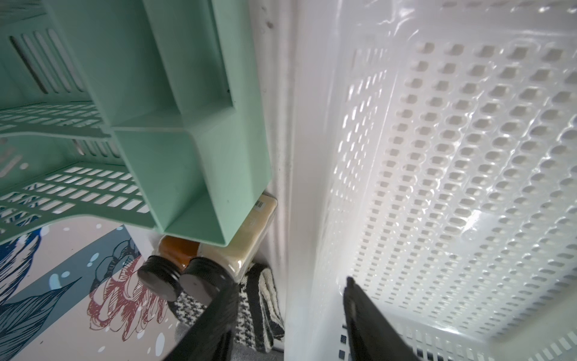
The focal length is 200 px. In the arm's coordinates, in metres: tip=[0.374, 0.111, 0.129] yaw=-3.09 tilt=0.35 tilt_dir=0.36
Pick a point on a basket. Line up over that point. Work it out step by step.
Basket: pixel (129, 81)
Spot straight below the gripper: (299, 265)
Offset right in the image ≈ -0.123 m
Offset up in the image ≈ 0.073 m
Image right, in the arm's axes = (cos(yaw), sin(yaw)) = (cos(-3.09), sin(-3.09)) = (-0.999, -0.052)
Image up, in the arm's axes = (-sin(yaw), cos(yaw)) = (0.052, -0.999)
Move = offset right × image right + offset up × image up = -0.123 × (-0.999, -0.052) + 0.073 × (0.052, -0.999) = (0.127, -0.067) m
Goal = tip + move = (0.374, 0.111) + (0.127, -0.067) = (0.501, 0.044) m
Length of the move = √(0.127² + (-0.067)²) = 0.144 m
Already lined up (within 0.02 m)? 0.144 ≥ 0.02, so no
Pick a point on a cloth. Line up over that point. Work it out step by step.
Cloth: pixel (259, 321)
Spot straight below the gripper: (299, 265)
Offset right in the image ≈ -0.070 m
Offset up in the image ≈ -0.231 m
Image right, in the arm's axes = (cos(yaw), sin(yaw)) = (cos(-3.09), sin(-3.09)) = (-0.999, -0.052)
Image up, in the arm's axes = (-sin(yaw), cos(yaw)) = (0.052, -0.999)
Move = offset right × image right + offset up × image up = -0.070 × (-0.999, -0.052) + (-0.231) × (0.052, -0.999) = (0.058, 0.234) m
Goal = tip + move = (0.374, 0.111) + (0.058, 0.234) = (0.432, 0.345) m
Length of the move = √(0.058² + 0.234²) = 0.241 m
Already lined up (within 0.02 m)? 0.241 ≥ 0.02, so no
